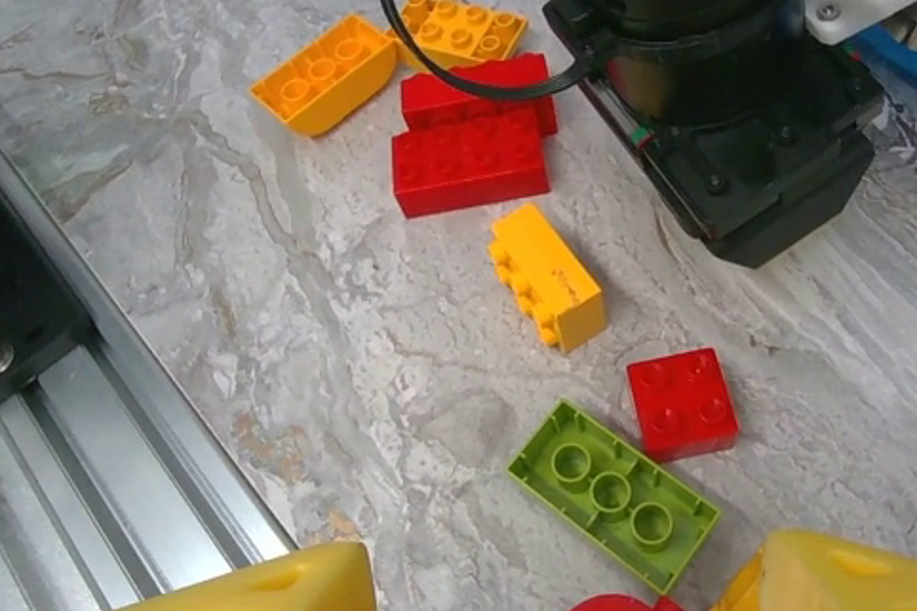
Input: If you rotated this photo by 180 degrees, would the orange brick at column 324, row 73 be the lower of the two, compared with the yellow brick at column 546, row 276?
Output: yes
Input: Which way would a fan aimed from the orange brick at column 324, row 73 at the flat green brick at column 613, row 495 push the air, right or left as seen by the camera?
Output: right
Input: A point one quarter of the way from the flat green brick at column 613, row 495 toward the orange brick at column 324, row 73 lies on which side of the flat green brick at column 613, row 495, left or right?
Output: left
Input: Rotating the picture 90 degrees counterclockwise, which would sit farther right, the yellow brick at column 546, row 276 or the flat green brick at column 613, row 495?
Output: the flat green brick
Input: After a pan to centre the red square brick at column 683, row 400 that stops halfway, on which side of centre does the red square brick at column 683, row 400 remain, left or right?
Output: right
Input: In the camera view, which side of the red square brick at column 683, row 400, right or left, faces away from the gripper?
Output: right
